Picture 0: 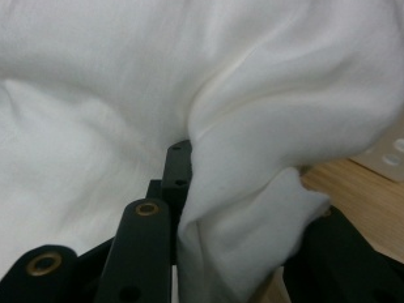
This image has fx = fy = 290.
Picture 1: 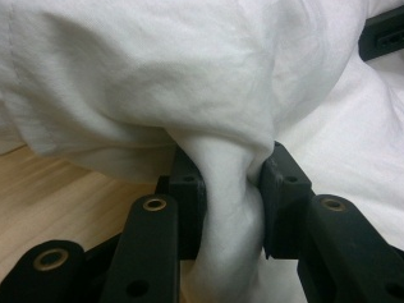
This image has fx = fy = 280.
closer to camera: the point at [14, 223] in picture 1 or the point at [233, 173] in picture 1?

the point at [233, 173] in picture 1

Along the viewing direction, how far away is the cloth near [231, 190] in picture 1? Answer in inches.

3.2 inches

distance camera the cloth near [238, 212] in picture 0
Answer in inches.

2.7 inches

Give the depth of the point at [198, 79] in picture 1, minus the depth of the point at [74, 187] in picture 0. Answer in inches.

-1.3 inches

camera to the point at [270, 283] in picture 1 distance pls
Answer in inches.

3.3 inches

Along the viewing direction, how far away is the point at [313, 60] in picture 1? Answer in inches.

3.8 inches

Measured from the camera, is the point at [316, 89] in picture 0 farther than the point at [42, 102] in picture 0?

no

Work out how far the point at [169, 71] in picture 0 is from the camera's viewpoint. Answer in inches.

3.5 inches

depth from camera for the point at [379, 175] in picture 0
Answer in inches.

7.4 inches

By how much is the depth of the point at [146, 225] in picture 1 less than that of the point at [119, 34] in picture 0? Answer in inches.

1.0 inches

